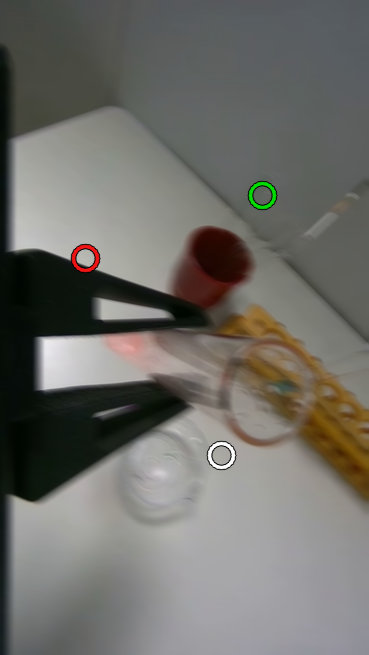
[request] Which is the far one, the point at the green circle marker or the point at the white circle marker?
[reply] point at the green circle marker
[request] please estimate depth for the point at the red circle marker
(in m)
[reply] 0.428
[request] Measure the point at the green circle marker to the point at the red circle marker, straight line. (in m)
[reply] 0.286
